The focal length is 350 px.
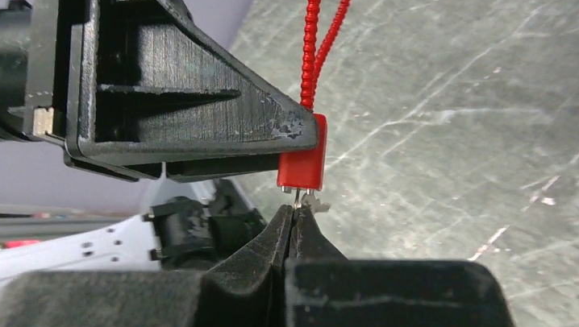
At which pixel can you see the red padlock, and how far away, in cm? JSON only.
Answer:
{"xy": [301, 163], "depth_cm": 14.0}

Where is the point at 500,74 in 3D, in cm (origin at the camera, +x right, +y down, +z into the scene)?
(19.9, -8.4, 31.9)

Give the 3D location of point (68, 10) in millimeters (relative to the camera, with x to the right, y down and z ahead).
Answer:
(-84, -58, 138)

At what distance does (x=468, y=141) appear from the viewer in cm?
33.3

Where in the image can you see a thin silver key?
(310, 200)

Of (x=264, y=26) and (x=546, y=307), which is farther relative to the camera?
(x=264, y=26)

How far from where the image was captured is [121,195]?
747 millimetres

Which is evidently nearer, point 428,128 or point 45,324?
point 45,324

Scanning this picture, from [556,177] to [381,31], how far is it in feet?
0.805

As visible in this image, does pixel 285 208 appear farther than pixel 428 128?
No

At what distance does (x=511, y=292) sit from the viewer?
29.3 centimetres

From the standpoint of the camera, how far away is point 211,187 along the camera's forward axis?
1.967 ft

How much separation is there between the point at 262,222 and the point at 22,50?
39.7 cm

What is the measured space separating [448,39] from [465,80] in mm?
51

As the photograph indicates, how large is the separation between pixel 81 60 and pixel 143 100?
0.078 ft

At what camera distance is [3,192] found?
24.52 inches

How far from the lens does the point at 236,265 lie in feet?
0.272

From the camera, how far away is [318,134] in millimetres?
136

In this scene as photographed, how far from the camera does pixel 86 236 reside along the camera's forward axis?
0.393 m
